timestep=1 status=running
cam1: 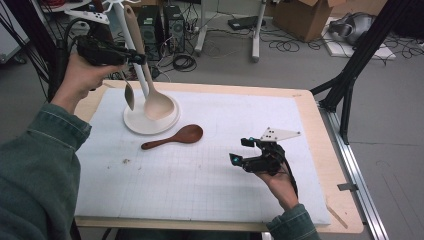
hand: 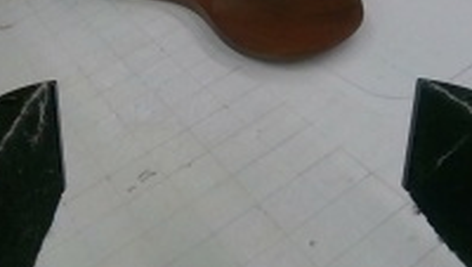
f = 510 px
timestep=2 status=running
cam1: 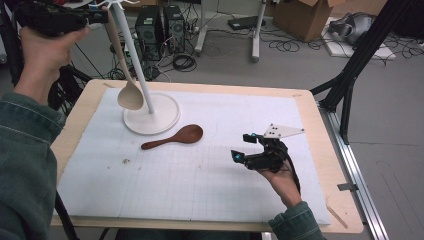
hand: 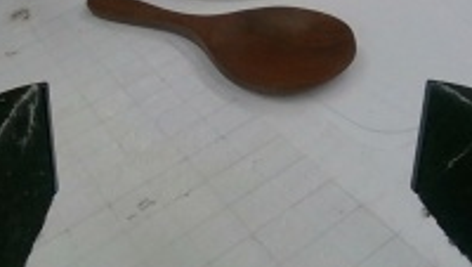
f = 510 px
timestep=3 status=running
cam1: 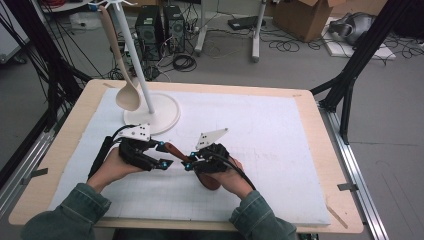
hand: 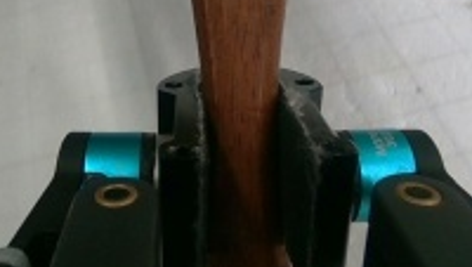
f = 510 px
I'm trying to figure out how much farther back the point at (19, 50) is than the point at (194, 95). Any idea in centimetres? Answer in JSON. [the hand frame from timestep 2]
{"value_cm": 5.9}
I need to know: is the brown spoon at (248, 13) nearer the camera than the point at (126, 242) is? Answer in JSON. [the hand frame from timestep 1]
{"value": false}
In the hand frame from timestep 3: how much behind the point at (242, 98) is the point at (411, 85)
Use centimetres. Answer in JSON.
{"value_cm": 10.7}
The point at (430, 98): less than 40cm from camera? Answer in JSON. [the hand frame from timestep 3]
{"value": true}
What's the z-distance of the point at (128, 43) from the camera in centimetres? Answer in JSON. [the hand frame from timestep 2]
{"value_cm": 35.5}
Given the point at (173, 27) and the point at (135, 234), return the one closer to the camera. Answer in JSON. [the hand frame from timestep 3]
{"value": "point at (135, 234)"}
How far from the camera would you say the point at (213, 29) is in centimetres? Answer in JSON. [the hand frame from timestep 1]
{"value_cm": 31.0}
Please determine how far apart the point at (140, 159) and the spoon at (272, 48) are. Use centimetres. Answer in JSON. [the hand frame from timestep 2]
{"value_cm": 10.5}
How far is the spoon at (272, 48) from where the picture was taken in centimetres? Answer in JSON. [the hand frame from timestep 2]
{"value_cm": 31.3}
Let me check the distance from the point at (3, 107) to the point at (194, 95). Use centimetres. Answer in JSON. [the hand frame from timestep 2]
{"value_cm": 22.3}
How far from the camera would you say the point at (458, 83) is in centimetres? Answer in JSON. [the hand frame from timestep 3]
{"value_cm": 19.5}
